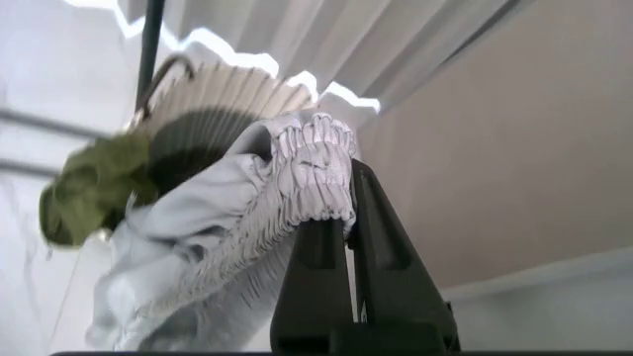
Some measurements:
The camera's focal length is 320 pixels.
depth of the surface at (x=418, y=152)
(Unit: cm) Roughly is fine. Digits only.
124
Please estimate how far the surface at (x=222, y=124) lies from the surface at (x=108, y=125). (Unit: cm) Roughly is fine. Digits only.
40
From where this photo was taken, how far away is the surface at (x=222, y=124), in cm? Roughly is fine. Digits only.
85
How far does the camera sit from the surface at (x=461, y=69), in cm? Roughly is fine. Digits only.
116
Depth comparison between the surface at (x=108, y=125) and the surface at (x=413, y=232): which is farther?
surface at (x=413, y=232)
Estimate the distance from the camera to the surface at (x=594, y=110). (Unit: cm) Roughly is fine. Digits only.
81
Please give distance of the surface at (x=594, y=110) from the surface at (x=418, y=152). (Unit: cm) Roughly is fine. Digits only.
54
